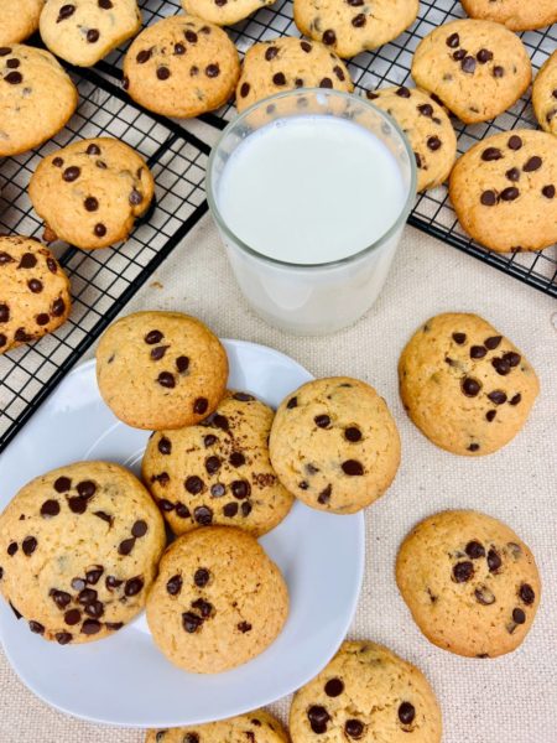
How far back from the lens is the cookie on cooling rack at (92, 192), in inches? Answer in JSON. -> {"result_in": 17.8}
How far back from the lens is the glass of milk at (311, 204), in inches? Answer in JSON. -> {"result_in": 16.0}
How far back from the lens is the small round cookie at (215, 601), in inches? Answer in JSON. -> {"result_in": 15.9}
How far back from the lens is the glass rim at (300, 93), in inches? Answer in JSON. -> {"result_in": 16.3}
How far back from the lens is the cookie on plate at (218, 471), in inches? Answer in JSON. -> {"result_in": 16.7}
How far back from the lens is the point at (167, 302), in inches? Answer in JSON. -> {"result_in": 19.1}
